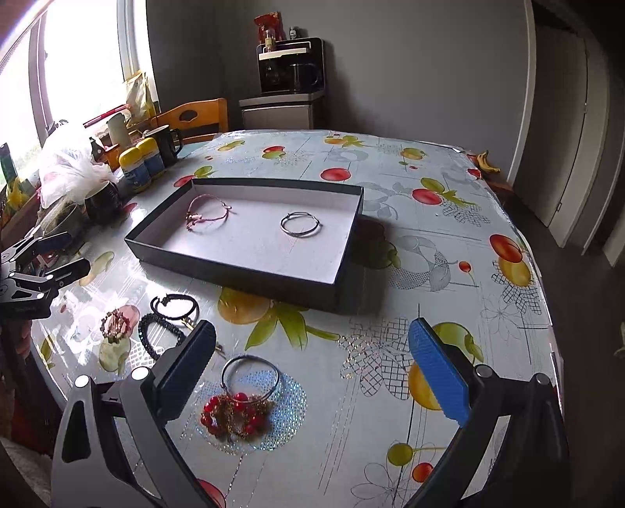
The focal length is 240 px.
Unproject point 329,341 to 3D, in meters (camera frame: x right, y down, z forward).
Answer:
(0.017, 0.073, 0.195)

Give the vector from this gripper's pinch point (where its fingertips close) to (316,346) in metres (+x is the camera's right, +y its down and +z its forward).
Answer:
(0.005, 0.039, 0.064)

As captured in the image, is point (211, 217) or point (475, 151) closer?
point (211, 217)

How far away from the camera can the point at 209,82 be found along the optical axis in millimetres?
1127

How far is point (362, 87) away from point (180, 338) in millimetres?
1479

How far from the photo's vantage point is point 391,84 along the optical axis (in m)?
1.063

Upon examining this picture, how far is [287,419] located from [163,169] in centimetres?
63.5

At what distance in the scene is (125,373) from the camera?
0.167 meters

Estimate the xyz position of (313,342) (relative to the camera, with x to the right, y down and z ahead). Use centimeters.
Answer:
(0.3, 7.3, 19.6)

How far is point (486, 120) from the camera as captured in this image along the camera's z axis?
0.981m

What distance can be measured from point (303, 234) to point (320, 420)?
0.676 feet

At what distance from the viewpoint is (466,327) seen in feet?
0.615

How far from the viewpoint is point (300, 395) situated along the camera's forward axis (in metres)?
0.162

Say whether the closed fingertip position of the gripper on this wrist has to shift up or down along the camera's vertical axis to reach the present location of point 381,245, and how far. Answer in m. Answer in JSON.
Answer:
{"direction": "up", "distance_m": 0.049}

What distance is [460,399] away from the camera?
0.057m

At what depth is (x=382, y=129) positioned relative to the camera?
50.07 inches

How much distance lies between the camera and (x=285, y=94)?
1.010m

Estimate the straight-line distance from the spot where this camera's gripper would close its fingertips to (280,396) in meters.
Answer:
0.083

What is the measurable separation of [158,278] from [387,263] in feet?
0.913

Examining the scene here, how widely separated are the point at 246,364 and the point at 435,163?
1.752 ft

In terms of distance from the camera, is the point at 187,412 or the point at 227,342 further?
the point at 227,342

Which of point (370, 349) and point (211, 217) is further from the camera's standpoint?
point (211, 217)

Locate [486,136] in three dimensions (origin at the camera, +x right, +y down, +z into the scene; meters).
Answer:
(1.093, -0.739, 1.045)

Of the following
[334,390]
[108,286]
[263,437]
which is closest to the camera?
[263,437]

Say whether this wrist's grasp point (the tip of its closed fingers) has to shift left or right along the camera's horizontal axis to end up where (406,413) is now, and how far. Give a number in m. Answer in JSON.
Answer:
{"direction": "right", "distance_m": 0.072}

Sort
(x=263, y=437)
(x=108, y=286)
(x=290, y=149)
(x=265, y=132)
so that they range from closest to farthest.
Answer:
(x=263, y=437)
(x=108, y=286)
(x=290, y=149)
(x=265, y=132)

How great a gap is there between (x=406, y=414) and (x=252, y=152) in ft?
1.967
